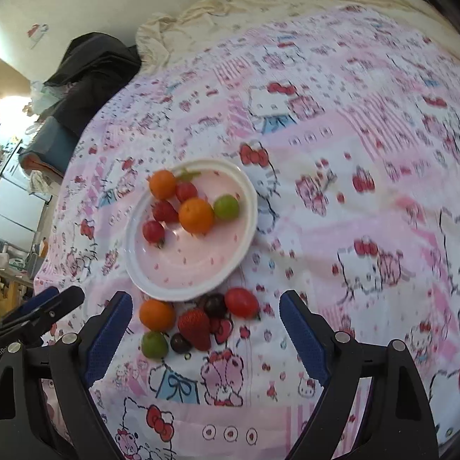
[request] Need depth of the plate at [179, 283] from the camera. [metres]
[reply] about 0.257 metres
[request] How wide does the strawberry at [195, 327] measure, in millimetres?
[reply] about 33 millimetres
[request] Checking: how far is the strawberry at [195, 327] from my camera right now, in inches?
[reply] about 8.0 inches
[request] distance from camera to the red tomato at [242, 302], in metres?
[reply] about 0.198 metres
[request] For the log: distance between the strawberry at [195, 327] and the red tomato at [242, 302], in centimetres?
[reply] about 5.4 centimetres
